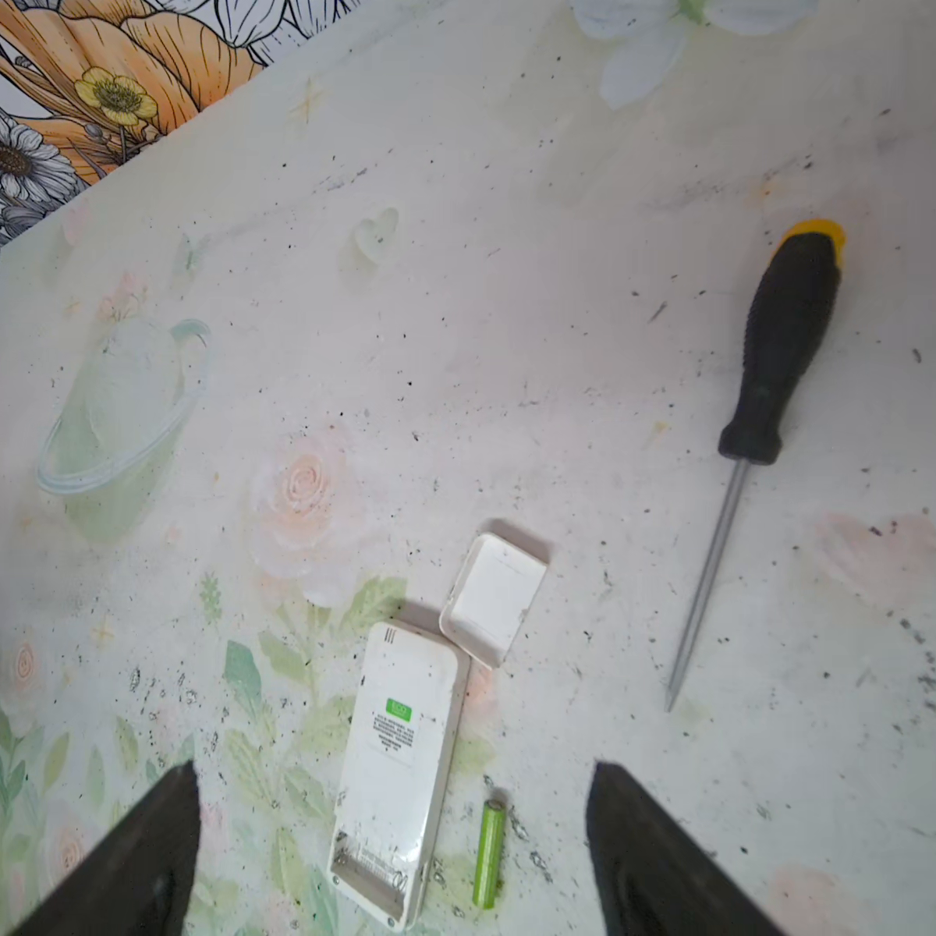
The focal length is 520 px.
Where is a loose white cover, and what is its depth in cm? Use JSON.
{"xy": [494, 599], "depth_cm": 26.4}
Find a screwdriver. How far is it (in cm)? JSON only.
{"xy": [781, 348], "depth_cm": 19.8}
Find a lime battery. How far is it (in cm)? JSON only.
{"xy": [488, 852], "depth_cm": 24.5}
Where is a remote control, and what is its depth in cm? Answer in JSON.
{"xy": [401, 761], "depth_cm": 26.4}
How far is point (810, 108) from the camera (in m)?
0.220
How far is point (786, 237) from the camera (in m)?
0.208
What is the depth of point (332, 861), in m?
0.283
